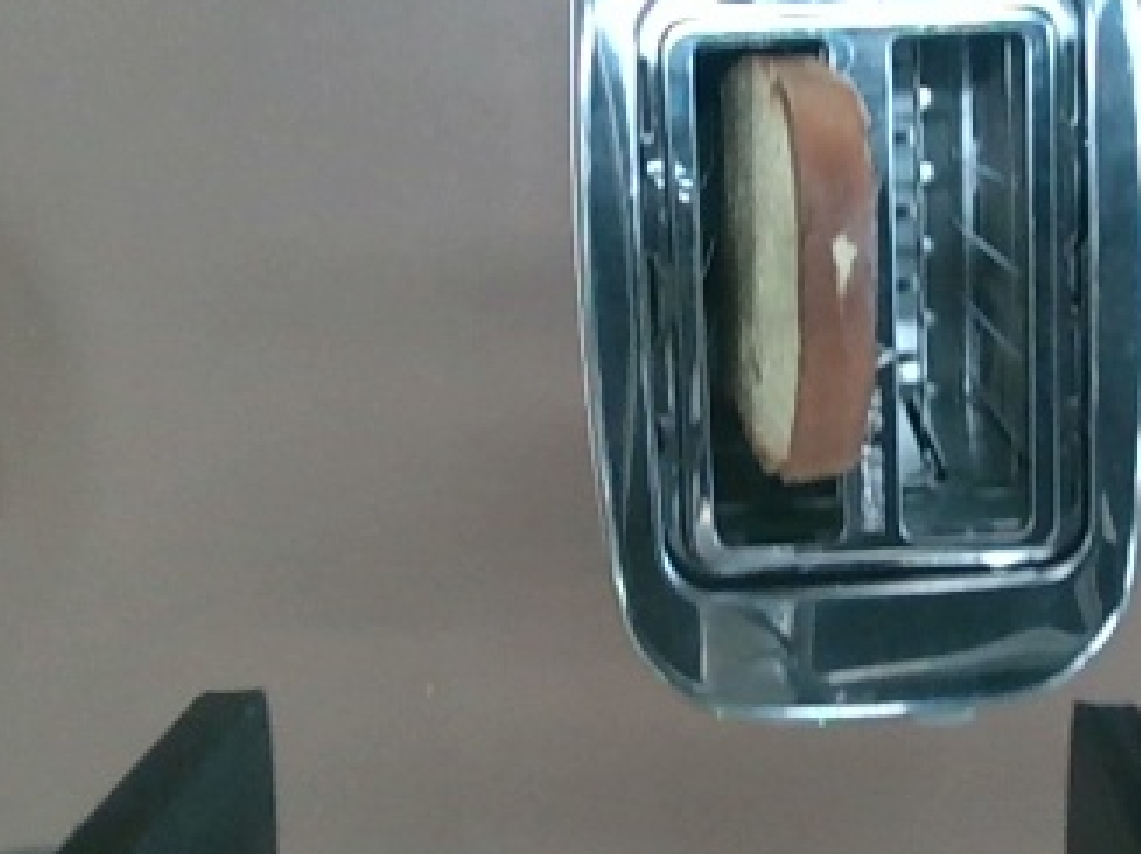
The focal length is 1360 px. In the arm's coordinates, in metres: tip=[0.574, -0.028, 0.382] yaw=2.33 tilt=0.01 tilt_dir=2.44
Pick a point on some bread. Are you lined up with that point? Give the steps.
Bread: pixel (792, 120)
Going straight down, the gripper lands at: (722, 363)
Error right in the image ≈ 0.019 m
Error up in the image ≈ 0.070 m
Image right, in the arm's axes = (cos(yaw), sin(yaw)) = (cos(2.33), sin(2.33)) = (-0.688, 0.725)
Image up, in the arm's axes = (-sin(yaw), cos(yaw)) = (-0.725, -0.688)
Move = error right × image right + error up × image up = 0.019 × (-0.688, 0.725) + 0.070 × (-0.725, -0.688) = (-0.064, -0.034) m
Target = tip + move = (0.574, -0.028) + (-0.064, -0.034) = (0.510, -0.062) m
Length of the move = √((-0.064)² + (-0.034)²) = 0.072 m
Lined up (within 0.02 m)? 0.072 ≥ 0.02, so no
